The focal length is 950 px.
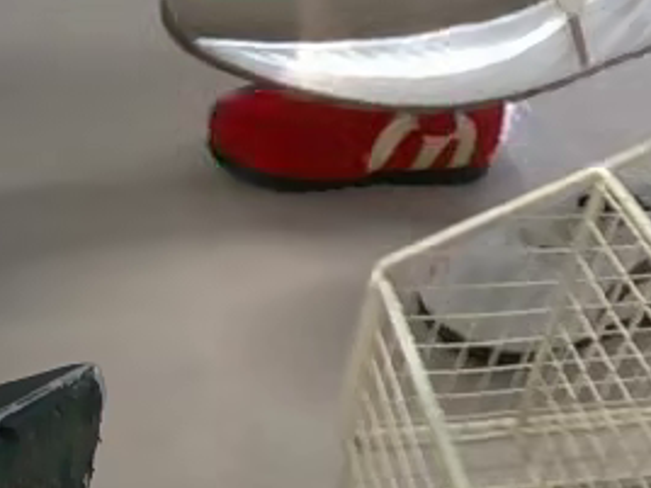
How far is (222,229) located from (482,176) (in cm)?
14.7

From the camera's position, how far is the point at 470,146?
1.562 ft

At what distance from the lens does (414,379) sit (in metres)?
0.259

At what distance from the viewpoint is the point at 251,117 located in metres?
0.453

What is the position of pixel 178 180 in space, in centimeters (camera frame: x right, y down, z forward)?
(-7.3, -3.1, 47.6)

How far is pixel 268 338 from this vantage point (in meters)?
0.394

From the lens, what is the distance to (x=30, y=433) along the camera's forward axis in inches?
3.33

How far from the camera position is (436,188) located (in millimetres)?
498

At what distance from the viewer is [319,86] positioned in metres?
0.306

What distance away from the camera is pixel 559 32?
0.305 m

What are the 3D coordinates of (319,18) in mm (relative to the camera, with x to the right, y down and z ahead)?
(-2, -72, 309)

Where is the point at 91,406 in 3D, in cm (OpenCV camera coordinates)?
(-2.4, 1.7, 10.0)

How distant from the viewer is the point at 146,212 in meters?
0.451

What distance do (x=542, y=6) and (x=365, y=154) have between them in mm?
167
